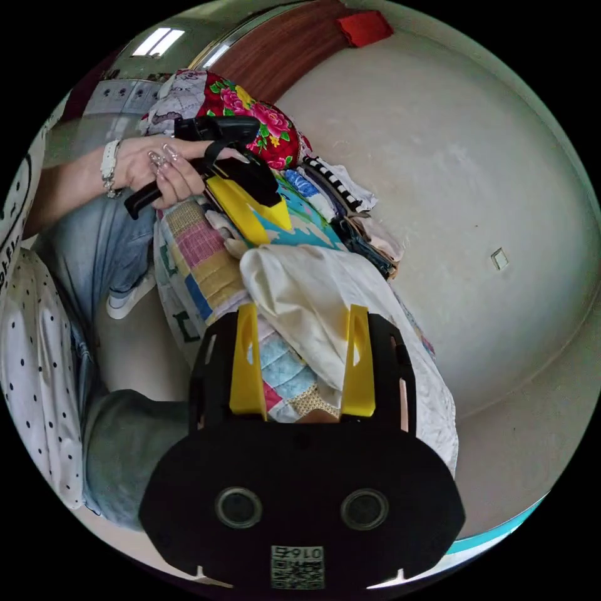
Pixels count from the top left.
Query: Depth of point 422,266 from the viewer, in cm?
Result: 119.4 cm
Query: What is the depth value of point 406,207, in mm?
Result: 1111 mm
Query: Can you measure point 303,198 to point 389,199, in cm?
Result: 71.8 cm
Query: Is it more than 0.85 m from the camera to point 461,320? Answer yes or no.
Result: yes
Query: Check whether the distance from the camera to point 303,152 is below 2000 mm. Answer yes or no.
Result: yes
